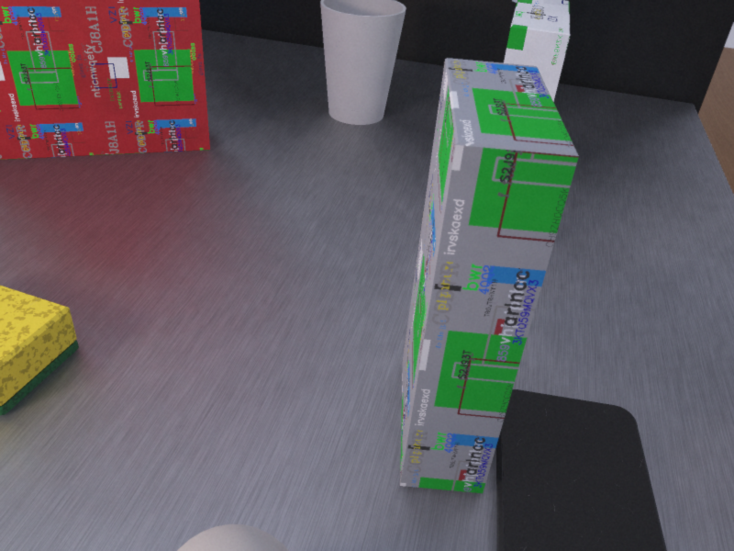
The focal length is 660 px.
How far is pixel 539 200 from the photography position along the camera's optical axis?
231mm

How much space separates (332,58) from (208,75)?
0.196 meters

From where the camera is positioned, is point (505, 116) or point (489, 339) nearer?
point (505, 116)

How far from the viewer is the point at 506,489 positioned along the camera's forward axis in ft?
1.059

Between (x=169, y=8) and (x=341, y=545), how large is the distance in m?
0.441

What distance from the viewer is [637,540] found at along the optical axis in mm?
305

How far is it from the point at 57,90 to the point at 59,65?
0.070 ft

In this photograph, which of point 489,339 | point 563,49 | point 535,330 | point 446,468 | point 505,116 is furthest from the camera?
point 535,330

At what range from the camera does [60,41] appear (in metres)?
0.530

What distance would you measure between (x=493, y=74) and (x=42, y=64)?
41.8cm

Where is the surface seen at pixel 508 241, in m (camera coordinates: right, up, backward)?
(0.052, 0.012, -0.242)

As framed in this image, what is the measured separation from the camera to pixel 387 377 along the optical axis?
1.283 feet

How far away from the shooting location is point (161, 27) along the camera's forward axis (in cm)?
54.4

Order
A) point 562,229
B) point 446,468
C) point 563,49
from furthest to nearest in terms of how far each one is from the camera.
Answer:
1. point 562,229
2. point 563,49
3. point 446,468

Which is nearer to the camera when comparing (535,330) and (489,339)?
(489,339)

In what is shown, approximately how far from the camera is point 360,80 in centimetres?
65.7

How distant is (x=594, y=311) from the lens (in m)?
0.458

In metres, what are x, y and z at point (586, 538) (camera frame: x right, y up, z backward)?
(0.102, -0.122, -0.304)

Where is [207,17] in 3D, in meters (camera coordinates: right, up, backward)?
(-0.221, 0.358, -0.914)

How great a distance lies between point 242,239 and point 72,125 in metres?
0.204

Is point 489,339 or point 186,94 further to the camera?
point 186,94

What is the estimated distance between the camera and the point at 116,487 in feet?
1.043

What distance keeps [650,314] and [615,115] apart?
0.385 metres
